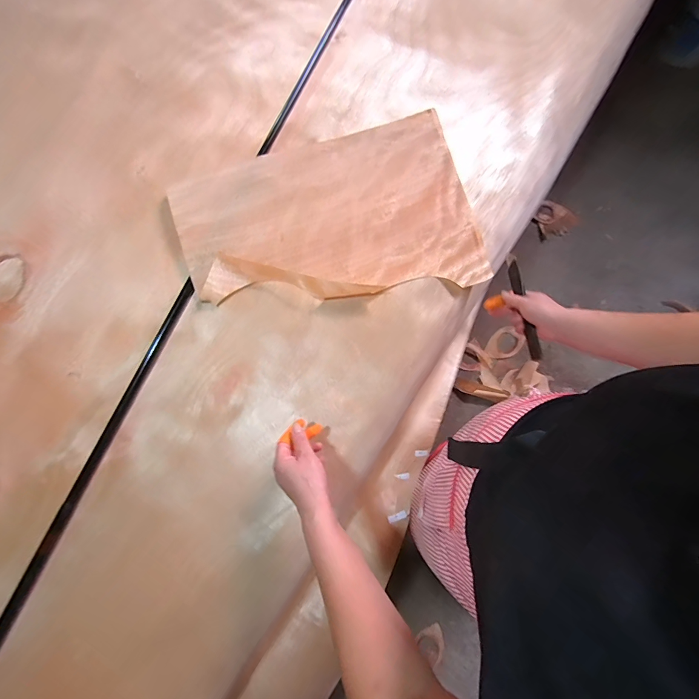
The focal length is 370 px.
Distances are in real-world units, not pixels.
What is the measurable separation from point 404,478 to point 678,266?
1467 millimetres

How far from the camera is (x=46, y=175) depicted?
0.672 meters

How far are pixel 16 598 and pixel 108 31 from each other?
1.028 m

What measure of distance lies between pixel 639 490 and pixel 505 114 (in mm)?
720

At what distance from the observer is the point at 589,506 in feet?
0.764

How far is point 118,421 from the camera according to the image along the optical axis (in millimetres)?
583

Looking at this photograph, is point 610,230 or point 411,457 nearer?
point 411,457

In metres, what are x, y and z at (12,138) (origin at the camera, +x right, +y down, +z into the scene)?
(-0.631, -0.395, 0.699)

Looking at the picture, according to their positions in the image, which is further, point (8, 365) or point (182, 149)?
point (182, 149)

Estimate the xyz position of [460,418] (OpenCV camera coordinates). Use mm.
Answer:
(394, 247, 1331)

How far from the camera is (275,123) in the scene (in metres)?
0.695

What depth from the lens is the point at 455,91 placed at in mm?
713

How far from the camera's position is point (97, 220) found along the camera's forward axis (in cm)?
64.7

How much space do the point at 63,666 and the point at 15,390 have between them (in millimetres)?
409

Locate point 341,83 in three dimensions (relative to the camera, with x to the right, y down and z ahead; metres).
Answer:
(-0.015, -0.511, 0.718)

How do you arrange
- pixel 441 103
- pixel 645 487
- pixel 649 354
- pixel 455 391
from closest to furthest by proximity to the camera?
pixel 645 487 → pixel 649 354 → pixel 441 103 → pixel 455 391

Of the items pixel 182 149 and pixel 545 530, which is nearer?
pixel 545 530

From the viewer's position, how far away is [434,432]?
825 millimetres

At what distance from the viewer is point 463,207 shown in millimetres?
676

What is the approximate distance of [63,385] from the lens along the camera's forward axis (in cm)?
59.6

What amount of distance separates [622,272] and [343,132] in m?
1.297

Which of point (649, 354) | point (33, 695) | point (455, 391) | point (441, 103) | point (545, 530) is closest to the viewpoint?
point (545, 530)

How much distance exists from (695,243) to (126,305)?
6.308ft
